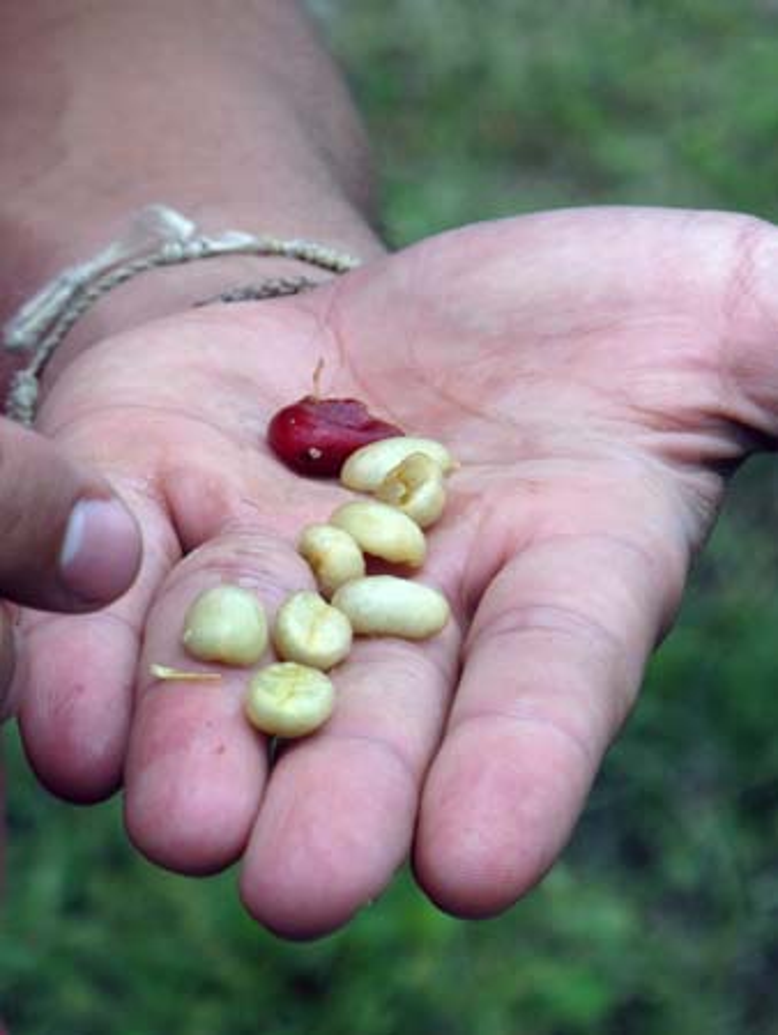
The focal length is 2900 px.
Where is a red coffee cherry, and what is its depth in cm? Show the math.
Pixel: (323, 433)
Edge pixels: (268, 442), (399, 428)
Size in pixels = sqrt((399 - 268)^2 + (442 - 428)^2) = 132 px
Physical size ≈ 1.5 cm
Distance from the camera = focal length * physical size / size in pixels = 2900 * 1.5 / 132 = 33.0 cm
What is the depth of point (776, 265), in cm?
33.5
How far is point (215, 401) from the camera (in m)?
0.338
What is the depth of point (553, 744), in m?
0.268
